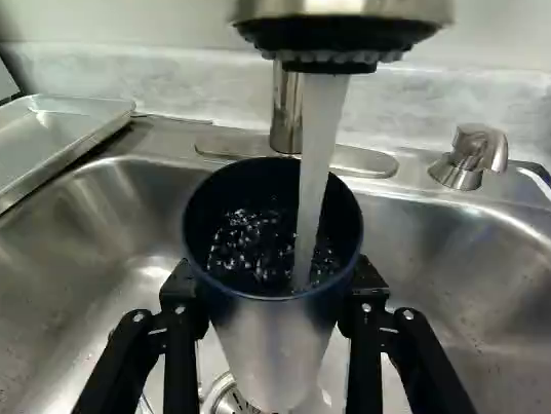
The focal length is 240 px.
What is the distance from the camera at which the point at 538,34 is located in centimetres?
26.8

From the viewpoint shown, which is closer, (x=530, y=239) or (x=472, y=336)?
(x=530, y=239)

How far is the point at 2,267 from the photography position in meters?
0.241

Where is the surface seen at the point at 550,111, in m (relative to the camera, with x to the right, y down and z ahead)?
(0.335, -0.116, 0.291)

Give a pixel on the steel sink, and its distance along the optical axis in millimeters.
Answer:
(88,242), 335 millimeters

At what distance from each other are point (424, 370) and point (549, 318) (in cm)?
23.7

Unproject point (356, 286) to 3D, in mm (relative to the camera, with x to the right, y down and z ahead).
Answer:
(40, 39, 123)

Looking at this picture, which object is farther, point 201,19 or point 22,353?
point 201,19

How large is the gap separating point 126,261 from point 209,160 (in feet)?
0.774

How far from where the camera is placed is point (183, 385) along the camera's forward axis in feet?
0.299

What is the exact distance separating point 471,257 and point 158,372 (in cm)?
42.0

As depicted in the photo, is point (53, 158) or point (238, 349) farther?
point (53, 158)

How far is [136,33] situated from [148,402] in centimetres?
51.4

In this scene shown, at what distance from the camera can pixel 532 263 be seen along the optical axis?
0.238 meters

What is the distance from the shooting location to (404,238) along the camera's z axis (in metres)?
0.303

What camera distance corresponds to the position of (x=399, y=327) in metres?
0.119

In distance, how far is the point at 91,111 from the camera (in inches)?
15.55

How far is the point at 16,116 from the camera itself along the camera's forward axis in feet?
1.271

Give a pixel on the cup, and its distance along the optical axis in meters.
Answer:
(273,350), 0.105 meters
